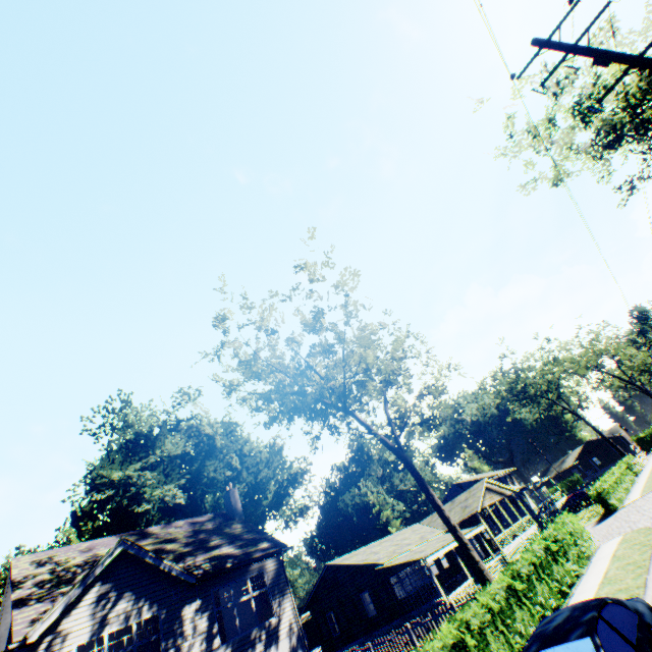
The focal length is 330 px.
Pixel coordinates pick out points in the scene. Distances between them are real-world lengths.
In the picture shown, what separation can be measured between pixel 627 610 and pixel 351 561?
26923 mm

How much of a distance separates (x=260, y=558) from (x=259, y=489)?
3939cm

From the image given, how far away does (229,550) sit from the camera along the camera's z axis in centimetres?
1716

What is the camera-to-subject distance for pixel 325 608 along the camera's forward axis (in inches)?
1158

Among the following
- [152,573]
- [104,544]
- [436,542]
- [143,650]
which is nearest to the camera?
[143,650]

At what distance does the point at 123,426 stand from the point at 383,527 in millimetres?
43061

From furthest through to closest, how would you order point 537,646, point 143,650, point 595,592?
point 143,650, point 595,592, point 537,646

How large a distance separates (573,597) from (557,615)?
9.42m

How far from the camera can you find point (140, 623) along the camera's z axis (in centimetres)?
1295

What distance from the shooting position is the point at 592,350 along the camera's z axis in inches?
2869

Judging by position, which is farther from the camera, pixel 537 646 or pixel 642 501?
pixel 642 501

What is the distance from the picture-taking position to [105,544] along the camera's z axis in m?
17.3

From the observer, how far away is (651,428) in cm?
5903

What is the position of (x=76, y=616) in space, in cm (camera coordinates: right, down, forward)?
(-911, 1064, 1192)

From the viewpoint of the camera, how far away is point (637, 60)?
24.3 ft

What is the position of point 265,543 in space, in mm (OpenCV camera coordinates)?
(-3370, 12093, 18125)

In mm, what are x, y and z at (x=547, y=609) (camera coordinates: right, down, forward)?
(7896, 10111, 11617)

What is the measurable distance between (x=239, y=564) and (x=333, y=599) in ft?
62.0

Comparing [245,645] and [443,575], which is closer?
[245,645]

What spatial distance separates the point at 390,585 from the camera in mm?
25844

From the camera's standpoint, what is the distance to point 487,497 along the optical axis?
34.0 m

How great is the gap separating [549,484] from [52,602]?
9538cm

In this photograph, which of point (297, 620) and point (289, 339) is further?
point (289, 339)
